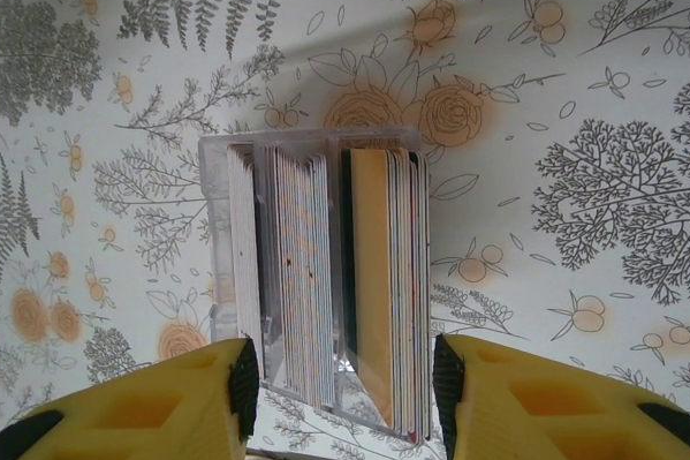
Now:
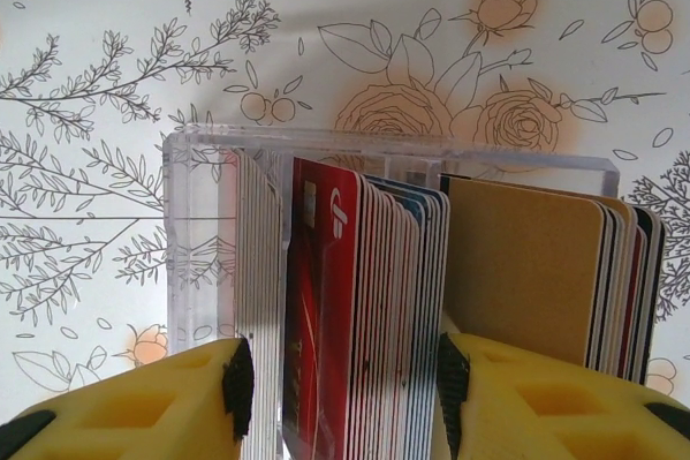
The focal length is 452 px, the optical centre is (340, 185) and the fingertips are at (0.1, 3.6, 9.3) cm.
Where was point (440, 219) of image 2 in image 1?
[320, 172]
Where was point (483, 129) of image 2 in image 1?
[425, 117]
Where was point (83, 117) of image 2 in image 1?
[176, 135]
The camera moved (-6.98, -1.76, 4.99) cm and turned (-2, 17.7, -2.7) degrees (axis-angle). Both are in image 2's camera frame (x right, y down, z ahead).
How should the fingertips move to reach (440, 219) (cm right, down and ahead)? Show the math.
Match in image 1: (320, 172)
Lens distortion: small
Corrected for the turn = (320, 172) rotated by (2, -17.7, 2.7) degrees = (174, 150)
Shift in x = 174 - 440 = -266 px
Pixels from centre = 174 - 340 = -166 px
Depth = (focal length * move right - pixels from centre * move ahead) / shift = (452 * (-6.98) - (-166) * 4.99) / (-266) = (-3154.96 - (-828.34)) / (-266) = -2326.62 / (-266) = 8.7 cm
Right of the camera = (x - centre x) * depth / focal length = (440 - 340) * 8.7 / 452 = 1.9 cm
Down from the camera = (y - centre y) * depth / focal length = (219 - 185) * 8.7 / 452 = 0.7 cm
Offset = (right, down, depth) - fingertips = (1.9, 0.7, 8.7) - (0.1, 3.6, 9.3) = (1.8, -2.9, -0.6) cm
Between the fingers? no
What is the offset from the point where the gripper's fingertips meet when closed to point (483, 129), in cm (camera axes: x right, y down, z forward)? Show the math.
Match in image 1: (425, 117)
Lens distortion: small
Corrected for the turn = (425, 117) rotated by (2, -17.7, 2.7) degrees = (288, 102)
Shift in x = 288 - 483 = -195 px
Pixels from centre = 288 - 340 = -52 px
Depth = (focal length * move right - pixels from centre * move ahead) / shift = (452 * (-6.98) - (-52) * 4.99) / (-195) = (-3154.96 - (-259.48)) / (-195) = -2895.48 / (-195) = 14.8 cm
Right of the camera = (x - centre x) * depth / focal length = (483 - 340) * 14.8 / 452 = 4.7 cm
Down from the camera = (y - centre y) * depth / focal length = (129 - 185) * 14.8 / 452 = -1.8 cm
Offset = (right, down, depth) - fingertips = (4.7, -1.8, 14.8) - (0.1, 3.6, 9.3) = (4.6, -5.4, 5.5) cm
Between the fingers? no
